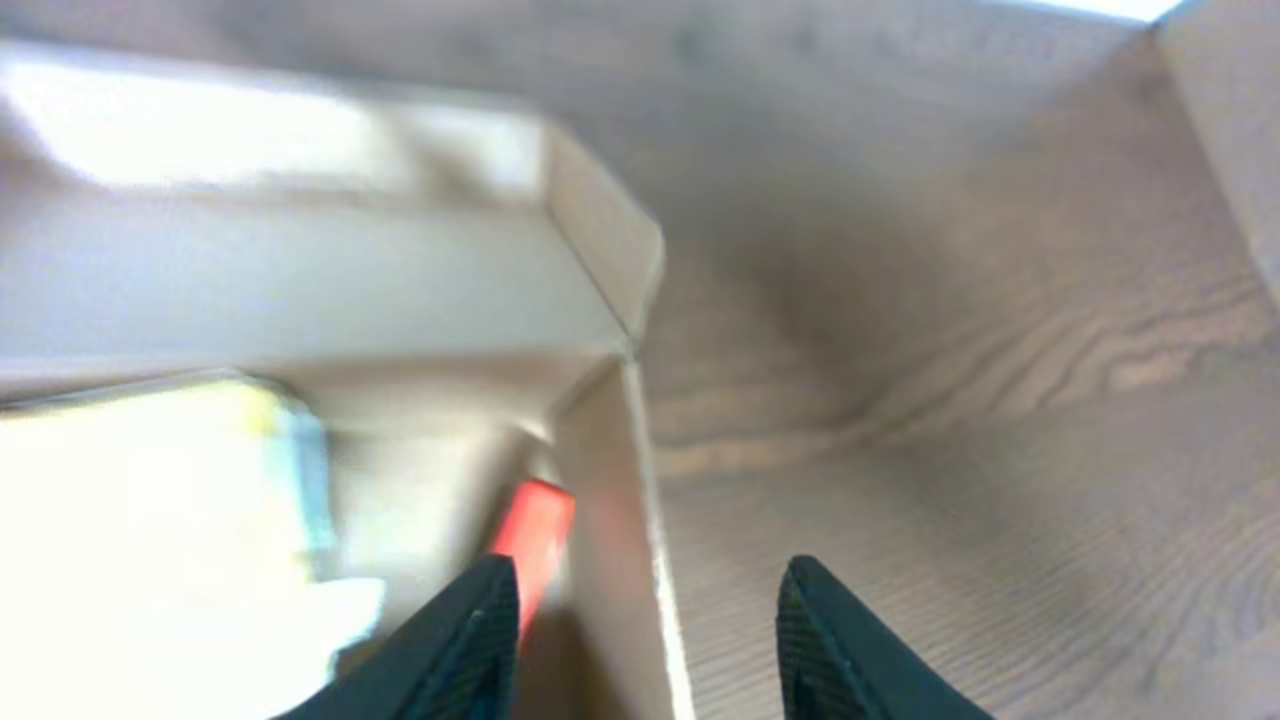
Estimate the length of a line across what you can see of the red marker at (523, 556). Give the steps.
Actual size ≈ 2.4 cm
Opposite edges: (493, 544), (554, 569)
Size in pixels = √((554 - 493)² + (569 - 544)²) = 66 px
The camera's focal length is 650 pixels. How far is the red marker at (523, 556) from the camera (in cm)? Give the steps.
Distance = focal length · actual size / size in pixels = 650 · 2.4 / 66 = 23.6 cm
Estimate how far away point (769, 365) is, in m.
0.35
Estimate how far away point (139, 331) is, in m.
0.17
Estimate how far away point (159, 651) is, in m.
0.14
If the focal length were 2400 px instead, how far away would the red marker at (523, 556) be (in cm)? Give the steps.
Distance = focal length · actual size / size in pixels = 2400 · 2.4 / 66 = 87.3 cm
